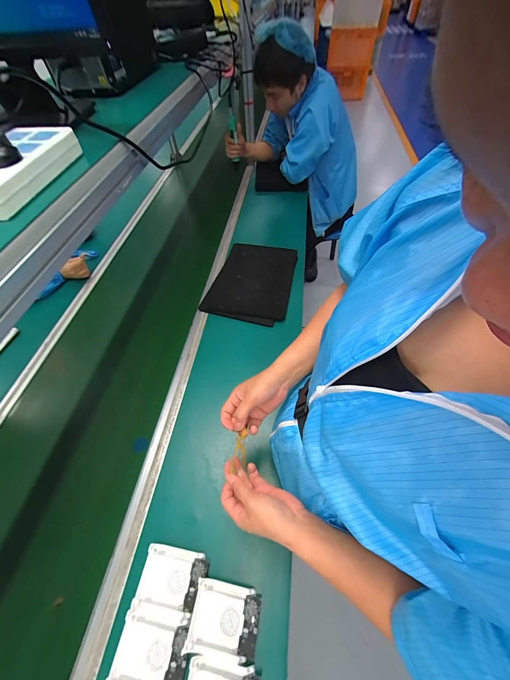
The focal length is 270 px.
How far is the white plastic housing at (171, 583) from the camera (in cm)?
48.2
